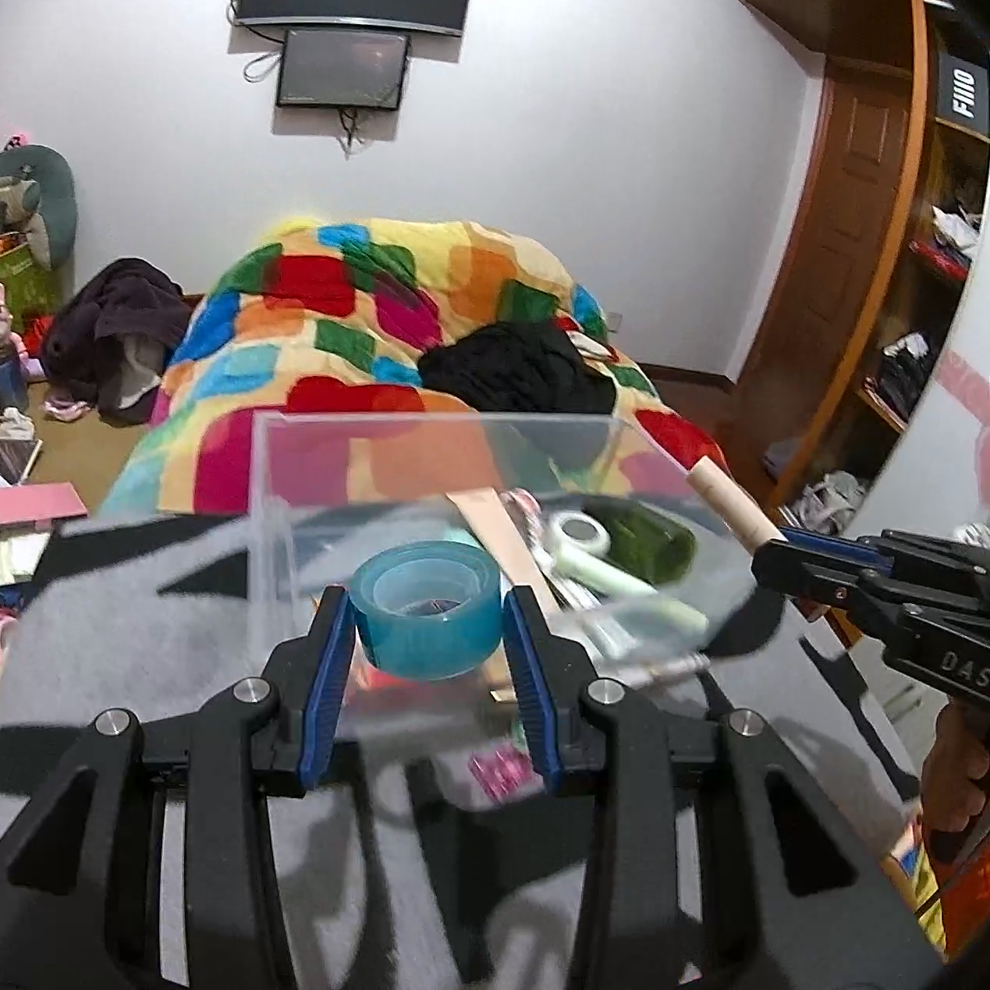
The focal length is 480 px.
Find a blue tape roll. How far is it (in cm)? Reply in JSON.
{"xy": [427, 620], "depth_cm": 10.7}
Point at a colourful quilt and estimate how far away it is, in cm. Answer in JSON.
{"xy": [392, 304], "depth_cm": 79.2}
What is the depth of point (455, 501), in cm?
31.1
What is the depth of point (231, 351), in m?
0.65
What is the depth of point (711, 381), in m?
2.25
